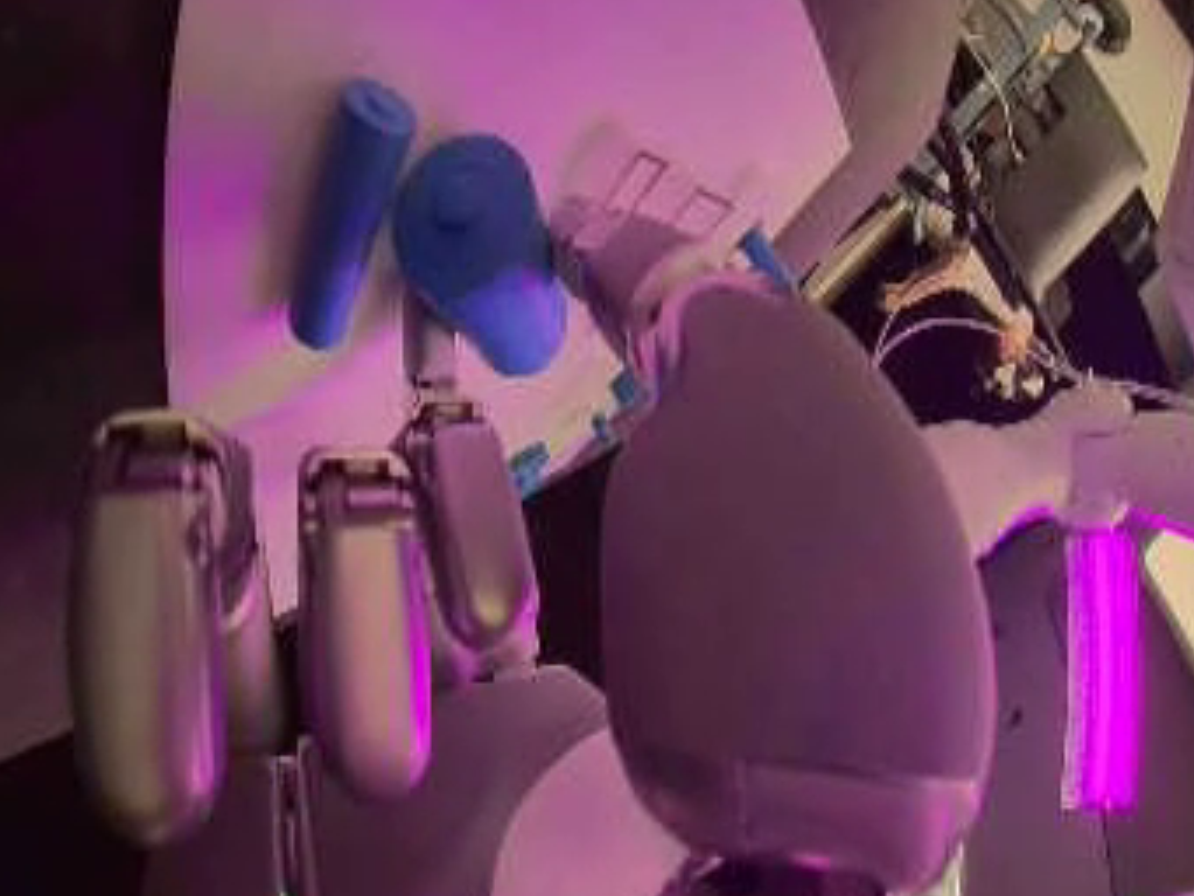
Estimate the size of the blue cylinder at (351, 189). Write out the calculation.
Physical span ≈ 4.8 cm
Edge pixels: (299, 340), (386, 89)
Span in the image = sqrt((386 - 299)^2 + (340 - 89)^2) = 266 px
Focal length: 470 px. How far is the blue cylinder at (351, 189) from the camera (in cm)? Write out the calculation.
Distance = focal length * physical span / span in the image = 470 * 4.8 / 266 = 8.5 cm
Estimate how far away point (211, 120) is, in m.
0.063
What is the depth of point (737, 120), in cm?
16.5
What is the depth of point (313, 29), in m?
0.064
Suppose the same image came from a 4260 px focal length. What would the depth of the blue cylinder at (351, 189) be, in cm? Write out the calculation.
Distance = focal length * physical span / span in the image = 4260 * 4.8 / 266 = 76.9 cm
